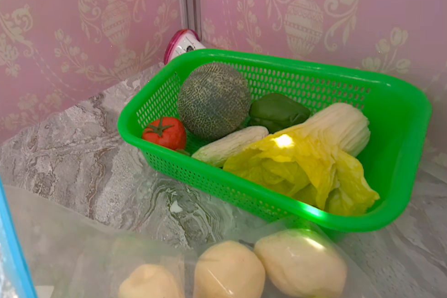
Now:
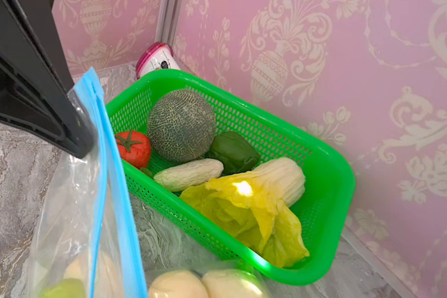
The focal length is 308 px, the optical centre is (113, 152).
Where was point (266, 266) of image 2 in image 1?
[322, 216]
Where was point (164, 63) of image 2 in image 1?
[189, 48]
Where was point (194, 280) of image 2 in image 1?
[240, 247]
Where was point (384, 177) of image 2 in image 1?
out of view
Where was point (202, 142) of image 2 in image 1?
[236, 110]
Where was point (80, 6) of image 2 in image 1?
[101, 21]
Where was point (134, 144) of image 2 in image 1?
[166, 129]
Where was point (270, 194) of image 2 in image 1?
[320, 142]
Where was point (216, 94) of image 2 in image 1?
[246, 59]
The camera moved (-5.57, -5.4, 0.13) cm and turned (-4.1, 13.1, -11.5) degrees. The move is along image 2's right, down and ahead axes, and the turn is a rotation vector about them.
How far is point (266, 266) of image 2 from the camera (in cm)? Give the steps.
Same point in image 1: (322, 216)
Lens distortion: small, but non-square pixels can throw off triangulation
Depth ≈ 36.3 cm
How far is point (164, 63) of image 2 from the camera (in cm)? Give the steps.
Same point in image 1: (189, 48)
Lens distortion: small, but non-square pixels can throw off triangulation
Depth ≈ 66.5 cm
